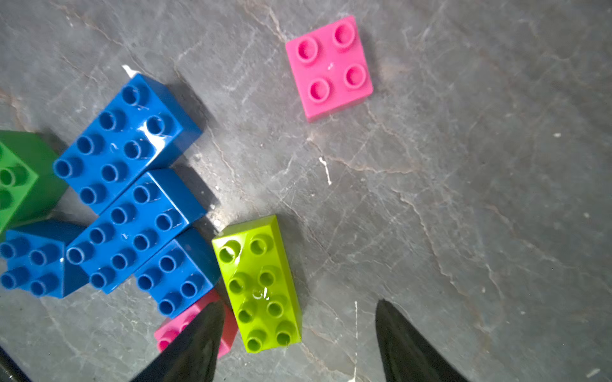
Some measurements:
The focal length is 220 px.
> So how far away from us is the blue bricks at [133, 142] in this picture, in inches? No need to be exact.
4
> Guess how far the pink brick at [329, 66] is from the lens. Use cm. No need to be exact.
10
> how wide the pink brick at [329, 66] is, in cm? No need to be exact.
3
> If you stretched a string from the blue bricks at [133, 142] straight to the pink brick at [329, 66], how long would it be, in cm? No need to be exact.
10
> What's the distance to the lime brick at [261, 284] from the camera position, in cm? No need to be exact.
11
